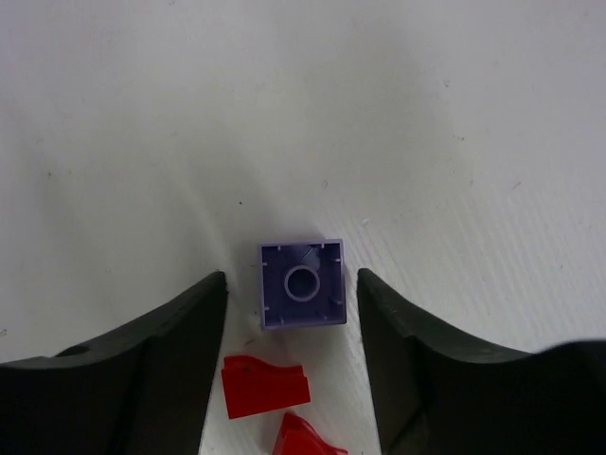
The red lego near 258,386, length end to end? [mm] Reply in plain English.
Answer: Roughly 31 mm at its longest.
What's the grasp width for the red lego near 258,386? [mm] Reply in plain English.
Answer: Best guess: 19 mm.
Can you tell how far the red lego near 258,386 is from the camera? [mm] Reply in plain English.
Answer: The red lego near 258,386 sits about 141 mm away.
